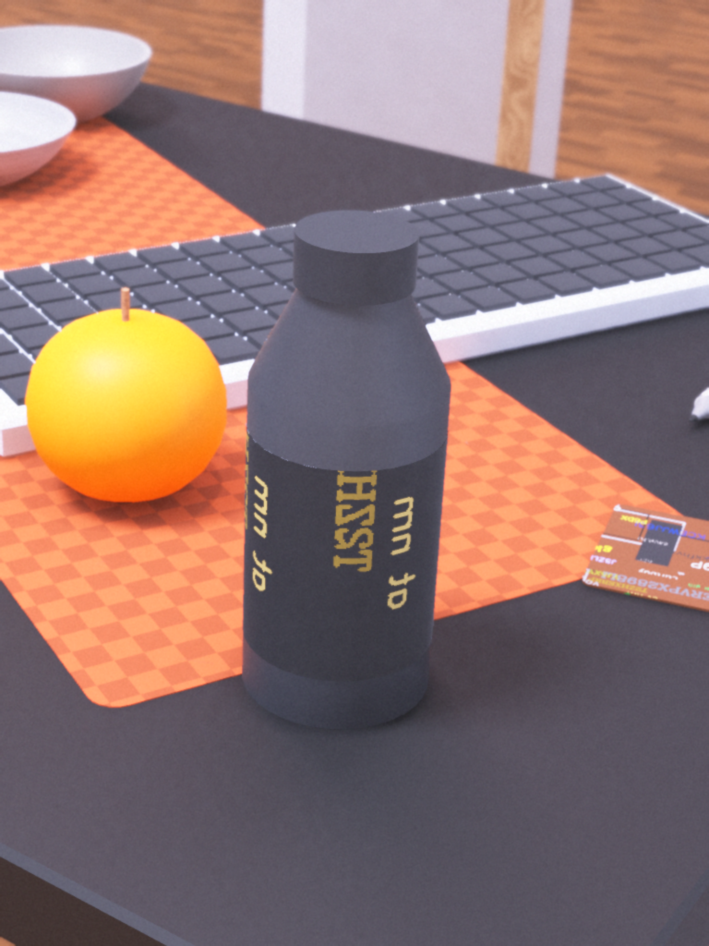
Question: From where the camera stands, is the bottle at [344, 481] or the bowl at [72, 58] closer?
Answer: bottle

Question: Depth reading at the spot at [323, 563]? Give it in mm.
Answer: 427

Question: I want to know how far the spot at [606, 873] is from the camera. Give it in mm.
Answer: 405

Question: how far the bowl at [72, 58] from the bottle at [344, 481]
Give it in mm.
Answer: 610

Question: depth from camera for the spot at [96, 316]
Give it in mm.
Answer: 539

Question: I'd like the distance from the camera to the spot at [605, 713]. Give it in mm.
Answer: 462

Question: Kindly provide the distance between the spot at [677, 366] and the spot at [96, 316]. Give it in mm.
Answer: 242

